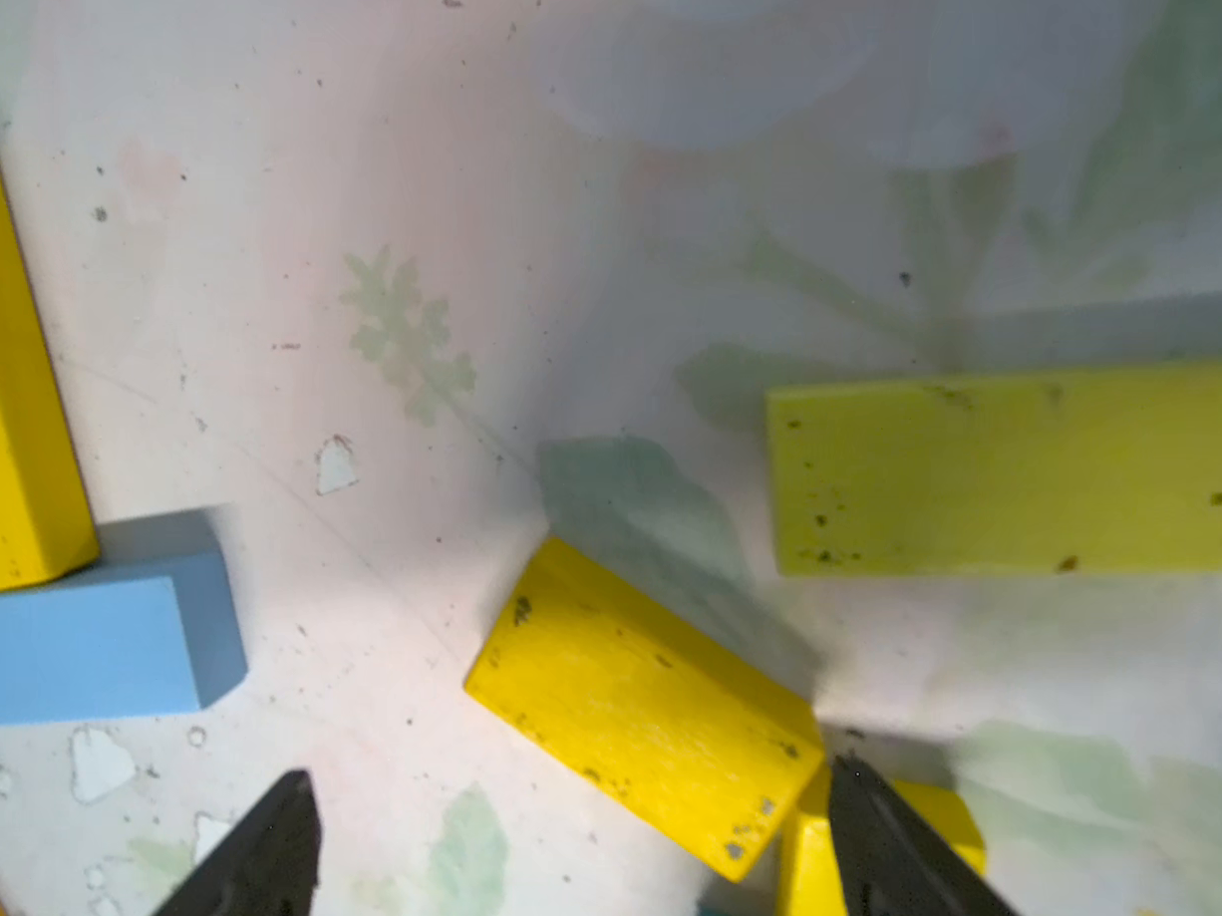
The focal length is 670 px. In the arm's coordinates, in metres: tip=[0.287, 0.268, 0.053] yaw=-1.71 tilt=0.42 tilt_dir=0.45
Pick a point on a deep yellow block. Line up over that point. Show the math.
Deep yellow block: at (611, 684)
Going straight down, the gripper lands at: (591, 688)
Offset right in the image ~ 0.003 m
Offset up in the image ~ 0.000 m
Image right, in the arm's axes = (cos(yaw), sin(yaw)) = (cos(-1.71), sin(-1.71)) = (-0.139, -0.990)
Image up, in the arm's axes = (-sin(yaw), cos(yaw)) = (0.990, -0.139)
Move = offset right * image right + offset up * image up = 0.003 * (-0.139, -0.990) + 0.000 * (0.990, -0.139) = (0.000, -0.003) m
New position = tip + move = (0.287, 0.268) + (0.000, -0.003) = (0.287, 0.265) m
Distance to move = sqrt(0.000**2 + (-0.003)**2) = 0.003 m
Lined up before moving (within 0.02 m)? 0.003 < 0.02, so yes
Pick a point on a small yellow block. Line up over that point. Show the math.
Small yellow block: at (810, 904)
Going straight down, the gripper lands at: (591, 688)
Offset right in the image ~ 0.039 m
Offset up in the image ~ -0.034 m
Image right, in the arm's axes = (cos(yaw), sin(yaw)) = (cos(-1.71), sin(-1.71)) = (-0.139, -0.990)
Image up, in the arm's axes = (-sin(yaw), cos(yaw)) = (0.990, -0.139)
Move = offset right * image right + offset up * image up = 0.039 * (-0.139, -0.990) + (-0.034) * (0.990, -0.139) = (-0.039, -0.034) m
New position = tip + move = (0.287, 0.268) + (-0.039, -0.034) = (0.248, 0.234) m
Distance to move = sqrt((-0.039)**2 + (-0.034)**2) = 0.052 m
Lined up before moving (within 0.02 m)? 0.052 >= 0.02, so no
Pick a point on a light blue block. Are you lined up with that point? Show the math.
Light blue block: at (120, 643)
Going straight down, the gripper lands at: (591, 688)
Offset right in the image ~ -0.101 m
Offset up in the image ~ -0.003 m
Image right, in the arm's axes = (cos(yaw), sin(yaw)) = (cos(-1.71), sin(-1.71)) = (-0.139, -0.990)
Image up, in the arm's axes = (-sin(yaw), cos(yaw)) = (0.990, -0.139)
Move = offset right * image right + offset up * image up = -0.101 * (-0.139, -0.990) + (-0.003) * (0.990, -0.139) = (0.011, 0.100) m
New position = tip + move = (0.287, 0.268) + (0.011, 0.100) = (0.298, 0.368) m
Distance to move = sqrt(0.011**2 + 0.100**2) = 0.101 m
Lined up (within 0.02 m)? 0.101 >= 0.02, so no
